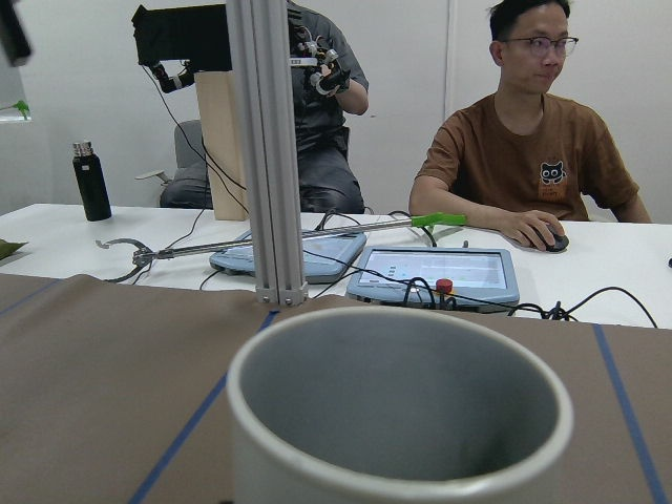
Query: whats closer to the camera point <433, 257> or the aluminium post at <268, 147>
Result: aluminium post at <268, 147>
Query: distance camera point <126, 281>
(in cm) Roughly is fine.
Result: 101
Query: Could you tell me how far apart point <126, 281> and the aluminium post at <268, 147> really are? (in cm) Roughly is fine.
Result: 58
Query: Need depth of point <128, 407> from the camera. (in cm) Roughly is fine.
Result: 49
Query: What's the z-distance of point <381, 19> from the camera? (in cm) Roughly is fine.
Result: 230
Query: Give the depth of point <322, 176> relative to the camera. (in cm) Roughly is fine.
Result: 152
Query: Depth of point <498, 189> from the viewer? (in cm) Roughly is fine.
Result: 141
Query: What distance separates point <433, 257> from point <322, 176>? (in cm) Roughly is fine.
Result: 64
